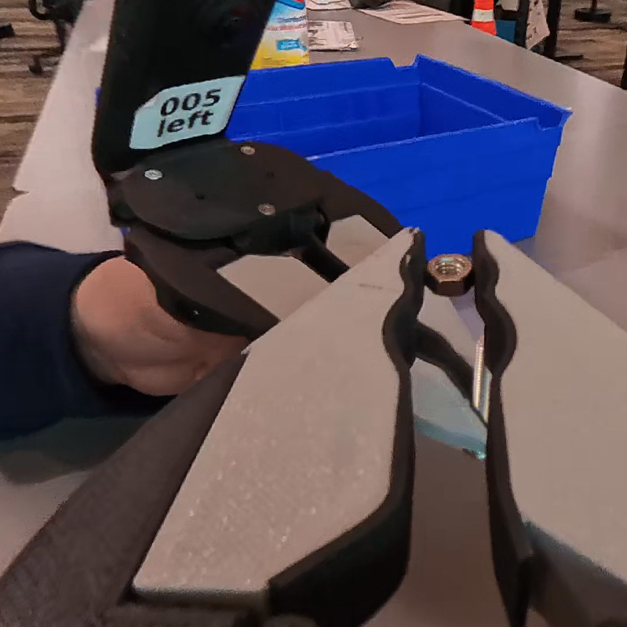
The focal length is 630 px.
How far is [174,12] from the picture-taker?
197 mm

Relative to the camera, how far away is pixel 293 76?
21.50 inches

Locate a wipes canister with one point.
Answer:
(289, 5)

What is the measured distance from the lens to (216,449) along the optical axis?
8.5cm

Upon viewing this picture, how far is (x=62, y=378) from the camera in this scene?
313 millimetres

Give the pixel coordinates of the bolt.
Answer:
(479, 380)

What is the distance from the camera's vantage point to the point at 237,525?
0.07 metres

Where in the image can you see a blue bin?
(416,136)

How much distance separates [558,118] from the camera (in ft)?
1.40

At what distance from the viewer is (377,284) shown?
0.11 m

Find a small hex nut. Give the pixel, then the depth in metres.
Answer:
[444,272], 0.136 metres

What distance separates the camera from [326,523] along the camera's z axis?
2.85 inches
